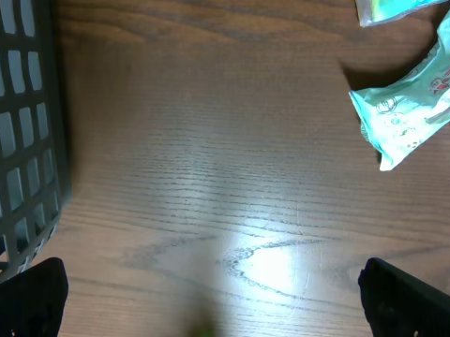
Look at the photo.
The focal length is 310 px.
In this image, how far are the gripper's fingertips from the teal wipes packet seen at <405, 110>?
Roughly 20.0 centimeters
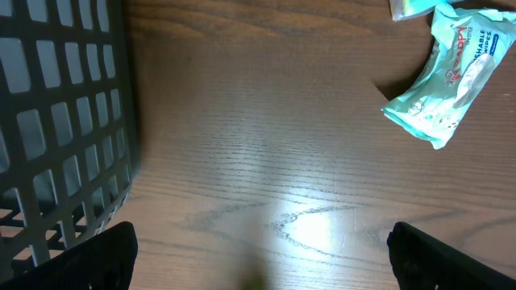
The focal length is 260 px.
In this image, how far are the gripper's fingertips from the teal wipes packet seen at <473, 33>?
Roughly 22.6 centimeters
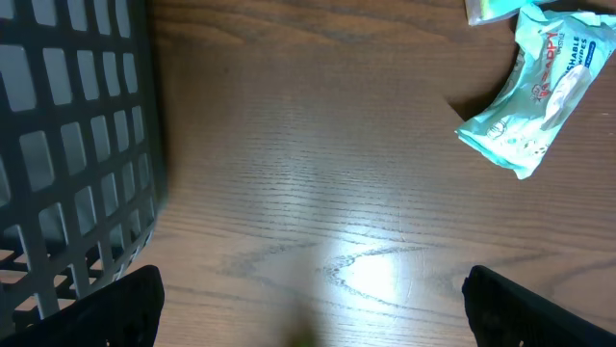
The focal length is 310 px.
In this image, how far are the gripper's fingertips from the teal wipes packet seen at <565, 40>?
Roughly 22.6 centimeters
